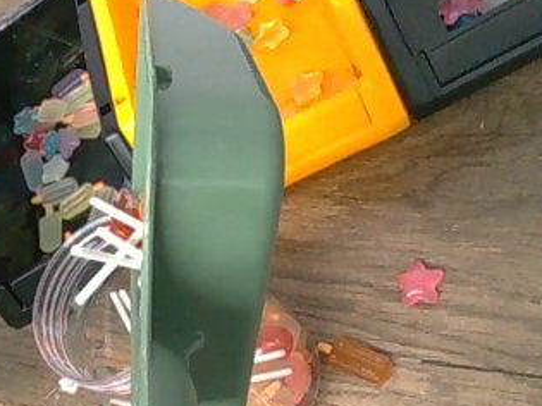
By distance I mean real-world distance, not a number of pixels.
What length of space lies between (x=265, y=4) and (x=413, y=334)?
9.03 inches

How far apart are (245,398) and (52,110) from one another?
361 mm

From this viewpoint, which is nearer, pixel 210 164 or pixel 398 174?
pixel 210 164

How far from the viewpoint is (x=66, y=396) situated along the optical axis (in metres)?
0.364

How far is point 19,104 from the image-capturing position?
0.458 meters

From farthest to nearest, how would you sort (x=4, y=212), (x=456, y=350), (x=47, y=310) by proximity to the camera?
(x=4, y=212) → (x=456, y=350) → (x=47, y=310)

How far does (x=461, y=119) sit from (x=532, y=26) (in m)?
0.052

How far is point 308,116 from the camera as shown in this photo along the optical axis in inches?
12.87

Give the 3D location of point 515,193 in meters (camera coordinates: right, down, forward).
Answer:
(0.107, -0.003, 0.320)

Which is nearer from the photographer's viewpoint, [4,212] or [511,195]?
[511,195]

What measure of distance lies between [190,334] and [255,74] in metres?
0.049

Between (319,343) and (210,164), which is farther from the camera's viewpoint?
(319,343)

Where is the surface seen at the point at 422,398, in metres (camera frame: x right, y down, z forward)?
(0.064, 0.084, 0.294)

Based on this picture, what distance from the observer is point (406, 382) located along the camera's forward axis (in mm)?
299

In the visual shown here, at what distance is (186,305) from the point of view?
11.4 centimetres

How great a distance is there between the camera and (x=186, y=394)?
99 millimetres

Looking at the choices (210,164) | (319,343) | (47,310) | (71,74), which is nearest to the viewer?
(210,164)

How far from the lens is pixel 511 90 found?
34.4 cm

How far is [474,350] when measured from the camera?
29.6cm

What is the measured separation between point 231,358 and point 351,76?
0.891ft

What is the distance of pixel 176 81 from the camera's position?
0.114 metres

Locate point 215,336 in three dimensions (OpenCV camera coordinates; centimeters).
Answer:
(-1.0, 2.4, 12.0)

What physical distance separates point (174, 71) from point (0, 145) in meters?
0.357
